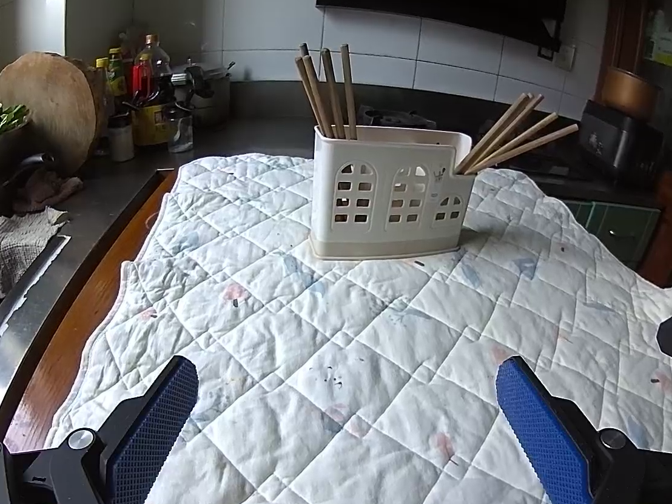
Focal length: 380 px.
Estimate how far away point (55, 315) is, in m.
0.331
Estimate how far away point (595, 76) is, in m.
1.210
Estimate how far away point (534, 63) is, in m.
1.179
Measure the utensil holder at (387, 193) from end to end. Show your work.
Real span ≈ 15.6 cm
Endpoints: (390, 258), (396, 128)
Span in the image = √((396 − 390)² + (258 − 128)²) = 130 px
